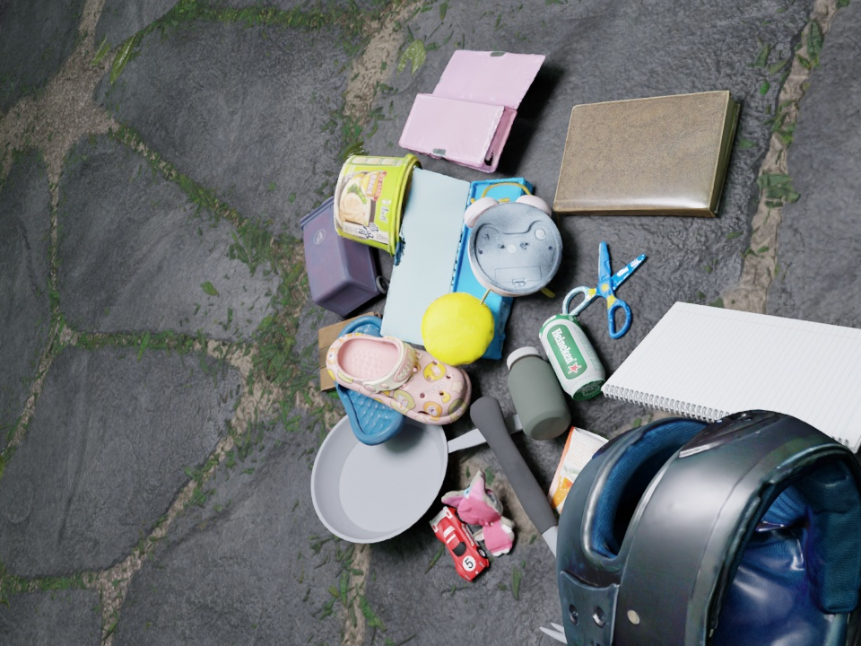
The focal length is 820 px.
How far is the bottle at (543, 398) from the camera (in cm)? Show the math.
Edge pixels: (521, 347), (551, 440)
Physical size ≈ 11.6 cm
Apparent size = sqrt((551 - 521)^2 + (440 - 347)^2) = 98 px
Distance = focal length * physical size / apparent size = 820 * 11.6 / 98 = 97.1 cm
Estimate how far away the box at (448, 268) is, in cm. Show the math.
Edge pixels: (518, 176), (484, 358)
Physical size ≈ 25.0 cm
Apparent size = sqrt((518 - 484)^2 + (358 - 176)^2) = 185 px
Distance = focal length * physical size / apparent size = 820 * 25.0 / 185 = 110.8 cm
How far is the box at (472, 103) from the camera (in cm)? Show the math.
Edge pixels: (399, 145), (544, 56)
Physical size ≈ 24.3 cm
Apparent size = sqrt((544 - 399)^2 + (145 - 56)^2) = 170 px
Distance = focal length * physical size / apparent size = 820 * 24.3 / 170 = 117.2 cm
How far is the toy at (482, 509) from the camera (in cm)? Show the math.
Edge pixels: (463, 489), (507, 554)
Physical size ≈ 9.5 cm
Apparent size = sqrt((507 - 463)^2 + (554 - 489)^2) = 78 px
Distance = focal length * physical size / apparent size = 820 * 9.5 / 78 = 99.9 cm
